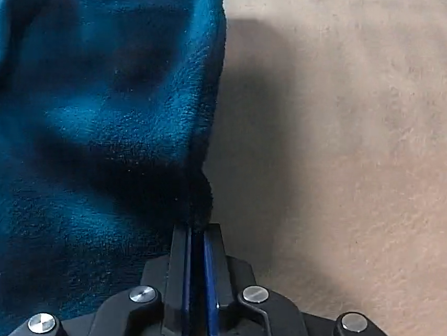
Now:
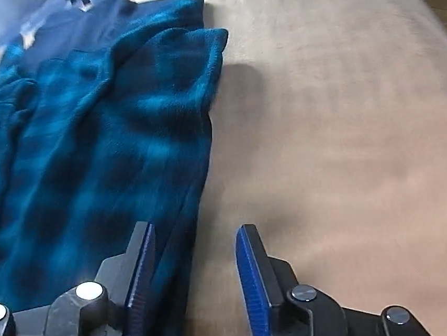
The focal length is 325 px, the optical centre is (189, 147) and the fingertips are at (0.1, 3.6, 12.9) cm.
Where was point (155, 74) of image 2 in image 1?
[81, 44]
